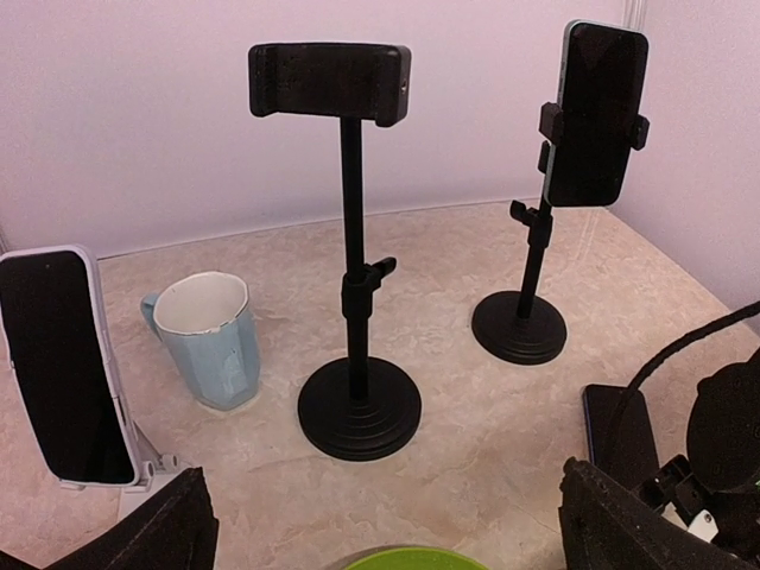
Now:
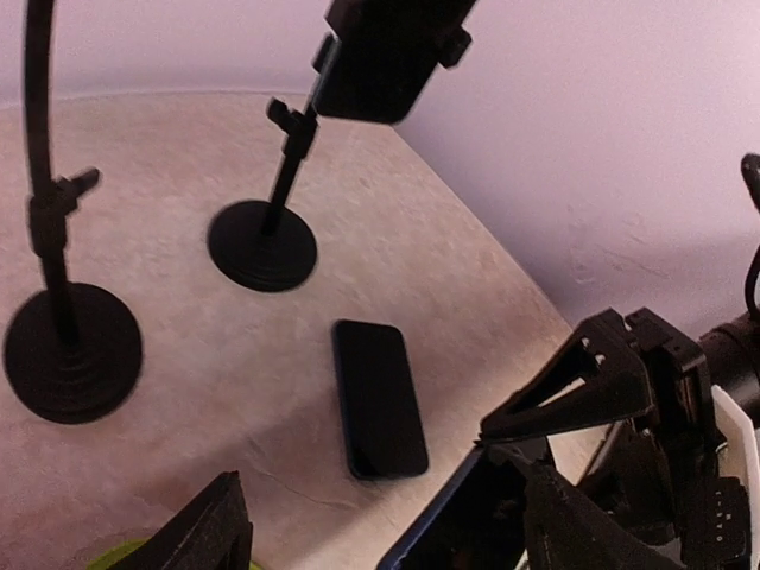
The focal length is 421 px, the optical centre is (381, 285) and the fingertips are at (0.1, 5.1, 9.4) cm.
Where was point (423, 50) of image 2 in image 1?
[617, 140]
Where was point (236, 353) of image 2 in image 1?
[500, 413]
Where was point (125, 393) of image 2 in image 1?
[405, 440]
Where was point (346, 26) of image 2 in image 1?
[556, 134]
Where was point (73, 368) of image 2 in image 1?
[360, 417]
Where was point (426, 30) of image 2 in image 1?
[615, 124]
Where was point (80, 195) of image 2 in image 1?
[383, 277]
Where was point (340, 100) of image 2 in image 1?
[564, 192]
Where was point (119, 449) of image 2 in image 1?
[393, 482]
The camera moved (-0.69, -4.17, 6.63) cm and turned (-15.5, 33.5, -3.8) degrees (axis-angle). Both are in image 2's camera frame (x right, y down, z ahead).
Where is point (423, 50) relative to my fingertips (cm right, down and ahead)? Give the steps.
Same point in image 1: (617, 140)
Lens distortion: too large to triangulate
Estimated depth ≈ 22.3 cm
Right of the camera ≈ 2.5 cm
Down from the camera ≈ -14.0 cm
Offset = (right, down, depth) - fingertips = (2.5, -14.0, 22.3) - (0.1, 5.1, 9.4) = (2.4, -19.1, 12.9) cm
Between the fingers? no
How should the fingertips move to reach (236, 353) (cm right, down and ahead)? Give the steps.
Same point in image 1: (500, 413)
Lens distortion: too large to triangulate
Estimated depth ≈ 32.3 cm
Right of the camera ≈ -11.7 cm
Down from the camera ≈ 5.4 cm
Offset = (right, down, depth) - fingertips = (-11.7, 5.4, 32.3) - (0.1, 5.1, 9.4) = (-11.8, 0.3, 22.9) cm
Between the fingers? no
